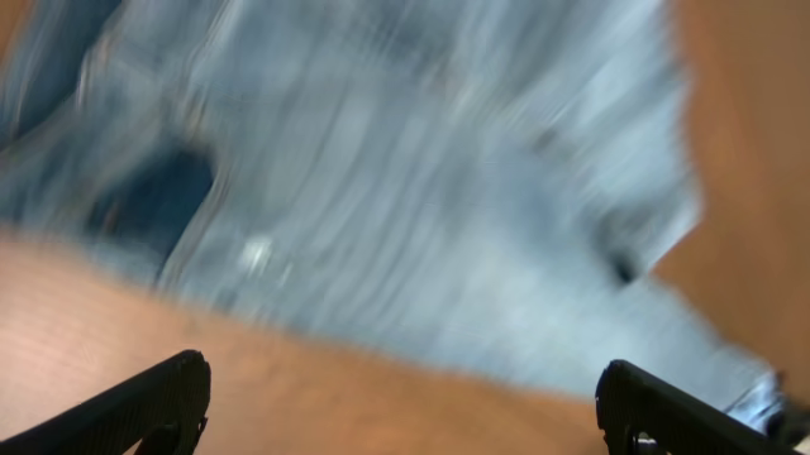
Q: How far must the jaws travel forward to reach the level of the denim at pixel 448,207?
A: about 247 millimetres
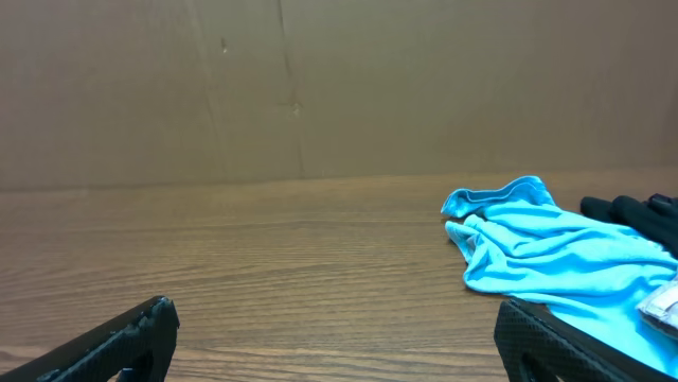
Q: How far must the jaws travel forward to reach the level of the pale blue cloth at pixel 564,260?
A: about 216 millimetres
